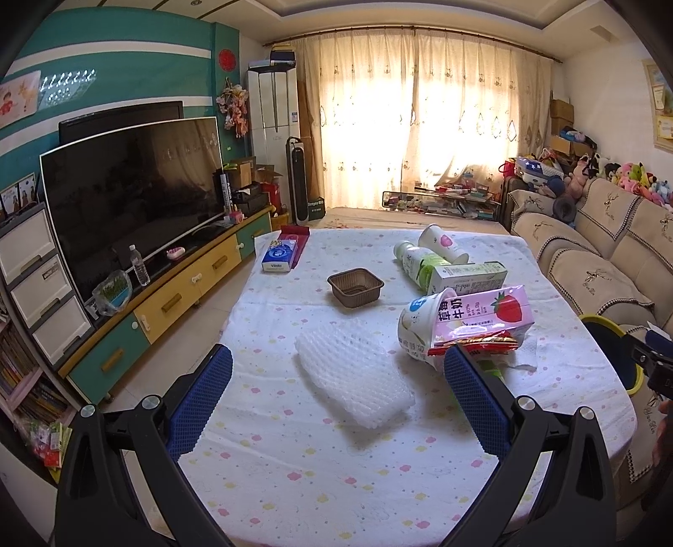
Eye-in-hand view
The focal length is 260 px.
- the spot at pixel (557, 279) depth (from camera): 1.09 m
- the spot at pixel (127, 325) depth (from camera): 0.97 m
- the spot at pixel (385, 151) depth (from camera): 2.57 m
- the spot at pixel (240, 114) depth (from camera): 1.96 m
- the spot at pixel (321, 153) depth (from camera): 2.72 m
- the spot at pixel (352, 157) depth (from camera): 2.68 m
